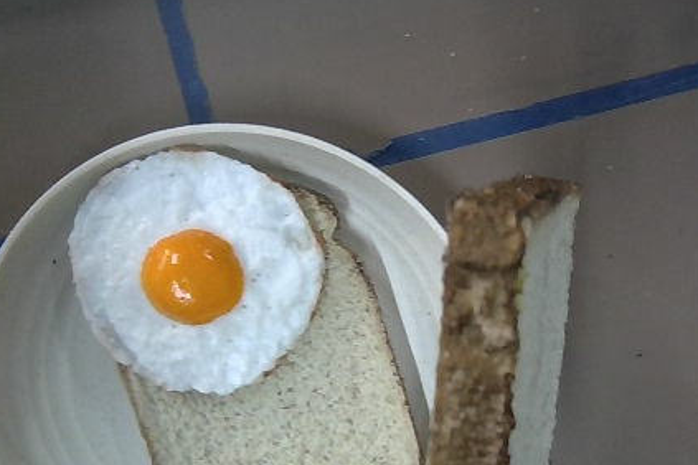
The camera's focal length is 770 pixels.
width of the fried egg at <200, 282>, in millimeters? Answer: I'd say 92 mm.
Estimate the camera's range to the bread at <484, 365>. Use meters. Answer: I'd say 0.154 m.
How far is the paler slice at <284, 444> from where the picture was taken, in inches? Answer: Depth: 12.0 in.
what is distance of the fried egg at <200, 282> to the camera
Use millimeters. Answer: 278 mm or so.
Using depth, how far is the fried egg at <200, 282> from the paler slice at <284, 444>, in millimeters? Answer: Around 74 mm.
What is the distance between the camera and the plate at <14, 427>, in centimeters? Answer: 29.7 cm, roughly.
